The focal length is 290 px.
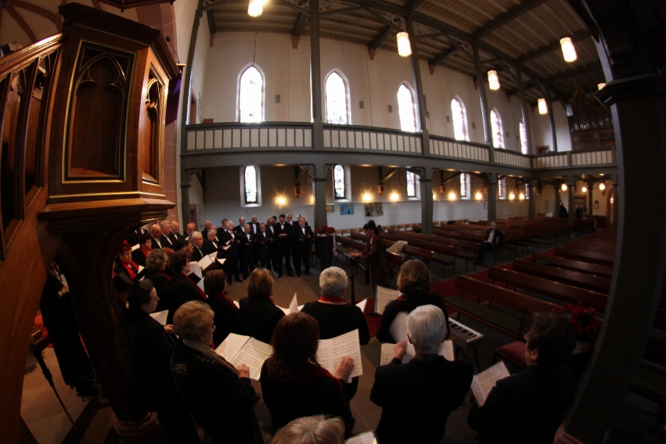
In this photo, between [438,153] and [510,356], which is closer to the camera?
[510,356]

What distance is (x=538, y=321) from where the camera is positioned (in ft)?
5.01

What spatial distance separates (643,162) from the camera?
5.73ft

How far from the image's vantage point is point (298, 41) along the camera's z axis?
1104 cm

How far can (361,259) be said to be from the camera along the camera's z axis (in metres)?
5.01

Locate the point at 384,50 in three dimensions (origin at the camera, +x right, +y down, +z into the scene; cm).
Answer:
(226, -749, 1266)

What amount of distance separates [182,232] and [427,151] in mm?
8426

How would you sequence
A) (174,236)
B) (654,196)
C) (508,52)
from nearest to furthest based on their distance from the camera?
(654,196)
(174,236)
(508,52)

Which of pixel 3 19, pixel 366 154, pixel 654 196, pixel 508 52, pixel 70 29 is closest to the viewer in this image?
pixel 70 29

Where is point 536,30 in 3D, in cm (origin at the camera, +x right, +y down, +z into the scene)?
(838, -789, 1190)

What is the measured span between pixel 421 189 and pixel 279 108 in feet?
19.8

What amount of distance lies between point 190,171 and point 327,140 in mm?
4028

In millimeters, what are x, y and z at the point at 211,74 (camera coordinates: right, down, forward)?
(-4299, -5205, 10211)

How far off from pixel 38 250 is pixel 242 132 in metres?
7.95

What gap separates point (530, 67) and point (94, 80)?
63.2ft

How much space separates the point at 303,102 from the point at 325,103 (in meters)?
0.85

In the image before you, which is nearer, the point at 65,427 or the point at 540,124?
the point at 65,427

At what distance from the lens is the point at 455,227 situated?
38.3 ft

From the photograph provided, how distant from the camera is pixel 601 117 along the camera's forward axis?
56.3ft

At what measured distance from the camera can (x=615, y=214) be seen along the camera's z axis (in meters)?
13.9

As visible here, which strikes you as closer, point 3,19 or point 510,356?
point 510,356

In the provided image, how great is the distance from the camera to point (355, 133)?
361 inches

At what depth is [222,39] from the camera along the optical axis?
10391 mm
